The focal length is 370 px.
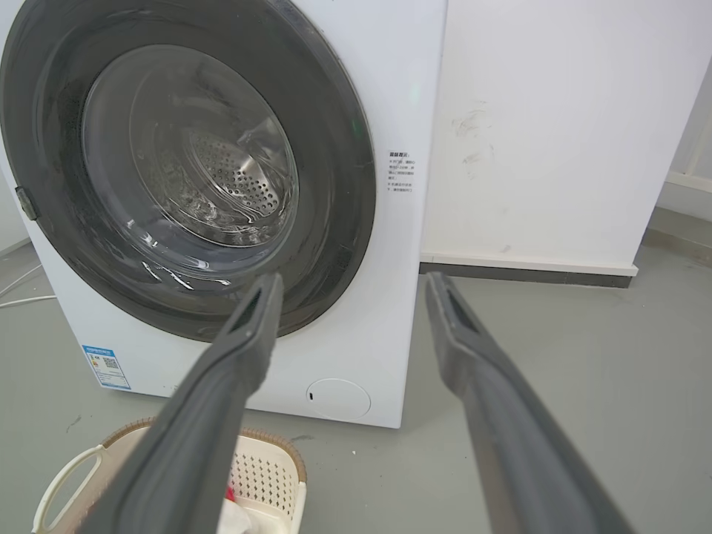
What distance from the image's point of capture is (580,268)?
1082 mm

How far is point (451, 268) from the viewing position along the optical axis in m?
1.131

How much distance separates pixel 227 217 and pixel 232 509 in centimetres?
42.5

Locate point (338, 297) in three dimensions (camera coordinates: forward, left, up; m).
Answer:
(0.477, 0.024, -0.040)

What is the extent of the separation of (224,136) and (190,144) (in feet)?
0.178

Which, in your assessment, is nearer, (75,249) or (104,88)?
(104,88)

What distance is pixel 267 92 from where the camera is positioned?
1.244ft

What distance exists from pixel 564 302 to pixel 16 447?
4.321ft

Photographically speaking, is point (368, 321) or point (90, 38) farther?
point (368, 321)

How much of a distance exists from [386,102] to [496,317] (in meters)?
0.759

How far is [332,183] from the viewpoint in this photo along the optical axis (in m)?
0.410

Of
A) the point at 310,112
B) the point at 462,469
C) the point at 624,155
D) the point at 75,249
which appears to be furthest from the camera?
the point at 624,155

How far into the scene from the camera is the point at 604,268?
1072mm

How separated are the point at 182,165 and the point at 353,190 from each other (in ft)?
0.933

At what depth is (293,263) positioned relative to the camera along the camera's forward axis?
0.485 m

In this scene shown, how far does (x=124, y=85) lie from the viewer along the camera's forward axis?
17.64 inches

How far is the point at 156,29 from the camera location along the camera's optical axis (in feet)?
1.216

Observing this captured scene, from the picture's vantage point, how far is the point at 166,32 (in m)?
0.371

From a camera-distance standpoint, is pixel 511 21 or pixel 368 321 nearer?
pixel 368 321

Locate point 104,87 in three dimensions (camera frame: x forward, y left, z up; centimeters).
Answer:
(44.0, 31.7, 22.7)

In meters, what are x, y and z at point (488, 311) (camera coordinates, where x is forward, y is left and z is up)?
(1.010, -0.359, -0.120)

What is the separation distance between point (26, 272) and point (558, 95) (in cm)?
169.2

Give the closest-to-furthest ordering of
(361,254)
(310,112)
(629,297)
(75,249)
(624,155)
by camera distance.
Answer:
(310,112)
(361,254)
(75,249)
(624,155)
(629,297)
